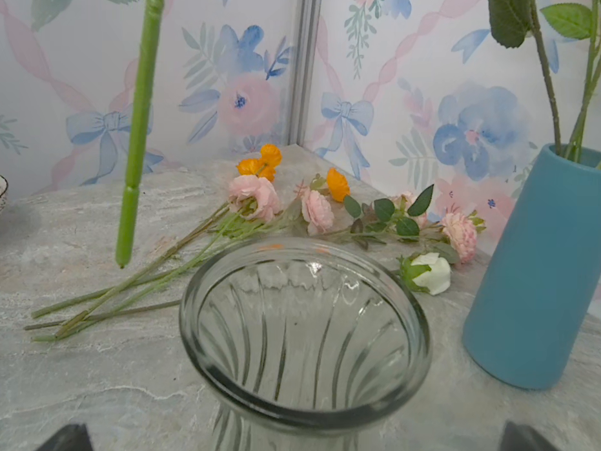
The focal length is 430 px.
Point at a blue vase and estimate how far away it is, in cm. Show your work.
Position in the image: (529, 309)
Endpoints: (501, 380), (591, 151)
Size in the image = sqrt((591 - 501)^2 + (380 - 151)^2) = 246 px
Physical size: about 22.2 cm
Depth = focal length * physical size / size in the image = 430 * 22.2 / 246 = 38.8 cm
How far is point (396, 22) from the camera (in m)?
0.74
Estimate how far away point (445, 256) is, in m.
0.59
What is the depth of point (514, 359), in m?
0.42
